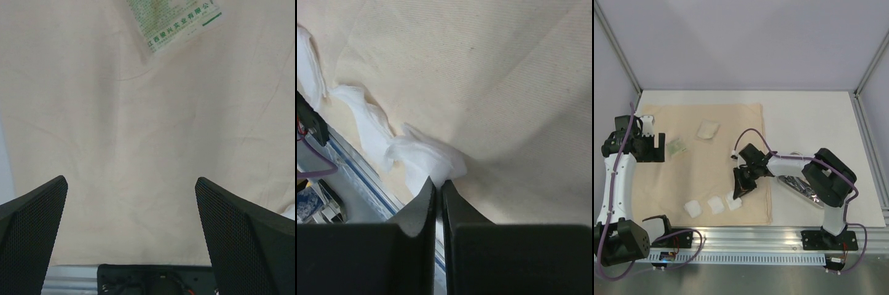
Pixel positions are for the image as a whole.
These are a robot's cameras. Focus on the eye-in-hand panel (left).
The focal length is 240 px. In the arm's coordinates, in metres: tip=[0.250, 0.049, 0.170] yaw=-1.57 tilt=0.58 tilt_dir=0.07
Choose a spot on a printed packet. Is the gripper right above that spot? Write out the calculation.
Printed packet: pixel (174, 24)
Spot straight below the gripper: (137, 131)
Error right in the image: about 0.036 m
Error up in the image: about 0.113 m
Image right, in the arm's axes = (cos(yaw), sin(yaw)) = (cos(-1.57), sin(-1.57)) = (0.001, -1.000)
Image up, in the arm's axes = (-sin(yaw), cos(yaw)) = (1.000, 0.001)
Move = error right * image right + error up * image up = 0.036 * (0.001, -1.000) + 0.113 * (1.000, 0.001) = (0.113, -0.036) m
New position = tip + move = (0.250, 0.049) + (0.113, -0.036) = (0.363, 0.013) m
Distance to move = sqrt(0.113^2 + (-0.036)^2) = 0.119 m
Lined up (within 0.02 m)? 0.119 >= 0.02, so no
